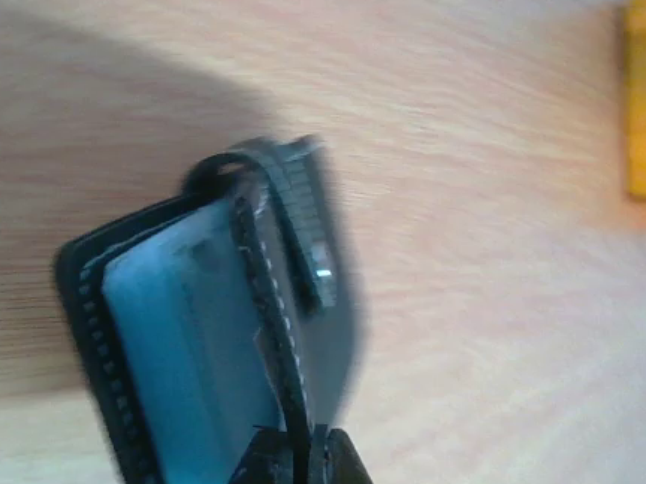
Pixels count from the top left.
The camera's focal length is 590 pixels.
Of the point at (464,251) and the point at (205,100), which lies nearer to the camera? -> Should be the point at (205,100).
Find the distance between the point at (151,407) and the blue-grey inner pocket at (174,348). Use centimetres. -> About 1.0 cm.
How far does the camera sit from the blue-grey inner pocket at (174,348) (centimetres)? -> About 9.2 cm from the camera.
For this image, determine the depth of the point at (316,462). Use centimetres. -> The depth is 8.0 cm.
